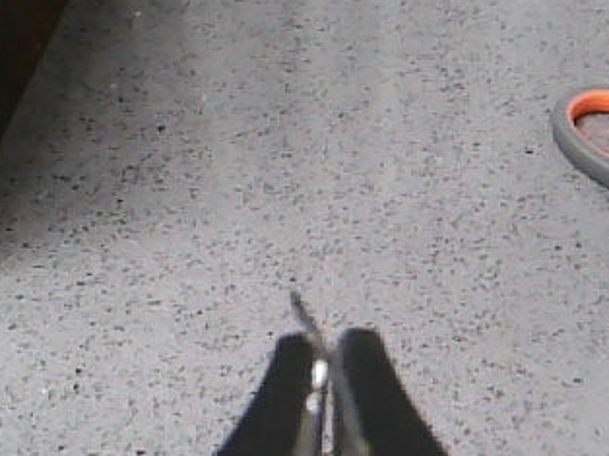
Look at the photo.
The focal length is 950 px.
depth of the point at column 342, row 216 13.7 inches or so.
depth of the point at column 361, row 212 13.7 inches or so.
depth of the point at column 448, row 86 15.5 inches or so.
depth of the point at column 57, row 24 17.2 inches or so.
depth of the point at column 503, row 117 14.9 inches or so.
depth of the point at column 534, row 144 14.5 inches or so.
